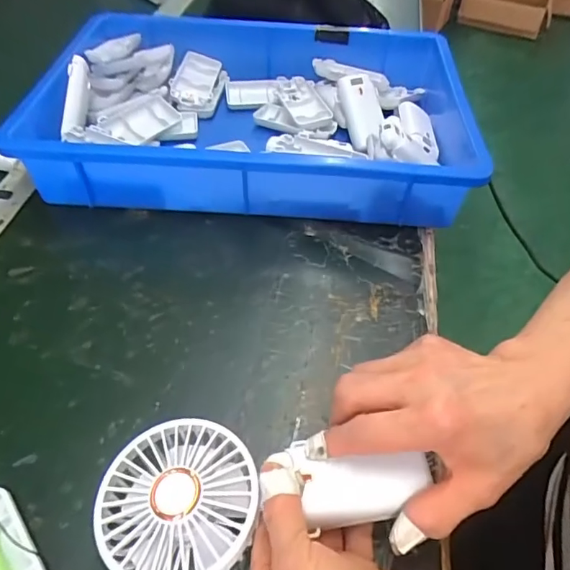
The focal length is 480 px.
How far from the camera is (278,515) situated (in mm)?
248

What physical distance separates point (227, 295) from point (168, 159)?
127 millimetres

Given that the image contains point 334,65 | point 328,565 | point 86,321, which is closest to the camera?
point 328,565

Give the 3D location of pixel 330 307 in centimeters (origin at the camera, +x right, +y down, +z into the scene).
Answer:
(3.9, 1.9, 40.9)

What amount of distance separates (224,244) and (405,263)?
168 millimetres

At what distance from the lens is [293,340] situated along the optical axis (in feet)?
1.271

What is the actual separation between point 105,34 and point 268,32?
210 millimetres

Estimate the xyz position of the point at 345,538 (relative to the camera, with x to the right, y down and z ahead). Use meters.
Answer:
(0.034, 0.142, 0.276)

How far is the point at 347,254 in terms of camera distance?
44.7 cm

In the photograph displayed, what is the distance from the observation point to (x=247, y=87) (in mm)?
619

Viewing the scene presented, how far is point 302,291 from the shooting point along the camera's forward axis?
0.419 m

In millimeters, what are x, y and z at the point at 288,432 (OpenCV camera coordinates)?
(2, 102, 338)

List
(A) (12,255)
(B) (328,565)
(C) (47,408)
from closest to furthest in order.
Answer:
1. (B) (328,565)
2. (C) (47,408)
3. (A) (12,255)

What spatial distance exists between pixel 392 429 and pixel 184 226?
0.985 feet

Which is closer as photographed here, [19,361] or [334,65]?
[19,361]

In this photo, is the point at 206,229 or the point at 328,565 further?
the point at 206,229

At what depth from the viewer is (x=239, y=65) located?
0.627 metres

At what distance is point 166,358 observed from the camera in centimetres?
37.6

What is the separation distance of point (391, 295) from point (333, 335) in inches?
2.71

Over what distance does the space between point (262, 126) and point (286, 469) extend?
411 millimetres

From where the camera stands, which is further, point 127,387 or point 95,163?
point 95,163

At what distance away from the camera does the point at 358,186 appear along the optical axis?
1.387 feet

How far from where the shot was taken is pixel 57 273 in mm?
433
